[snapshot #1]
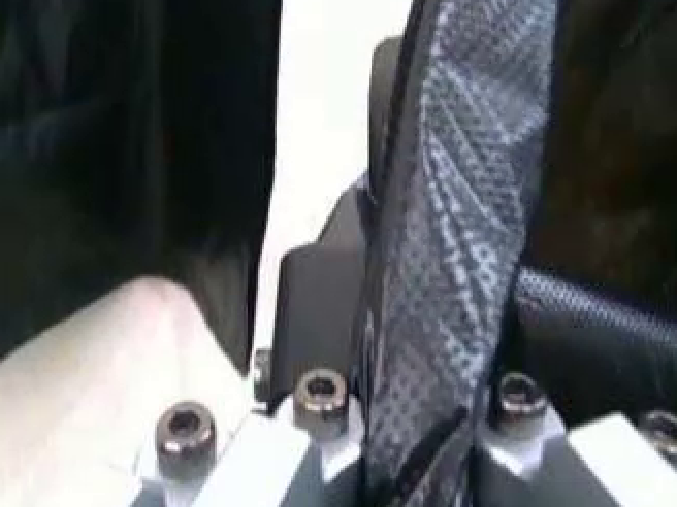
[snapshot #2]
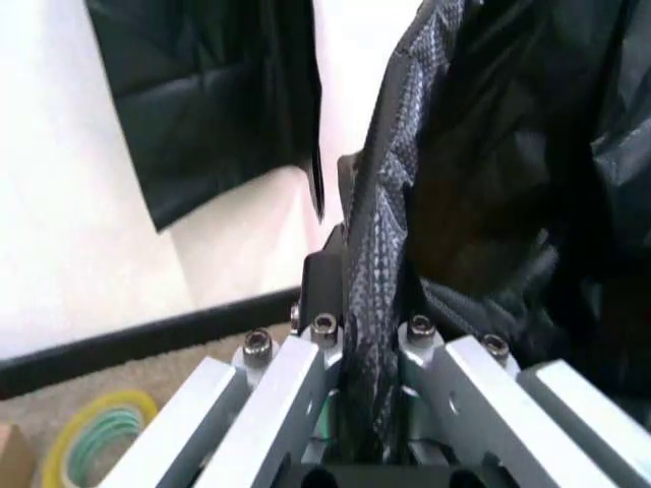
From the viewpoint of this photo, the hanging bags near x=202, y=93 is 38 centimetres away.
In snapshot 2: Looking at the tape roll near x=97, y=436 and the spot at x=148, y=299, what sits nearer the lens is the tape roll near x=97, y=436.
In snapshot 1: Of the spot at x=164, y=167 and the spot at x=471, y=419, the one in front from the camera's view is the spot at x=471, y=419.
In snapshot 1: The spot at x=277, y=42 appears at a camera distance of 38 centimetres.
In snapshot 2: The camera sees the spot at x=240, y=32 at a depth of 38 centimetres.
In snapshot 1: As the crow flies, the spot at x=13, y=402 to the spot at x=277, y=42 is 29 centimetres.
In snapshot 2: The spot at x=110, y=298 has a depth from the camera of 48 centimetres.
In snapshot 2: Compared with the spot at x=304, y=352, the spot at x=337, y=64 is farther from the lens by 34 centimetres.
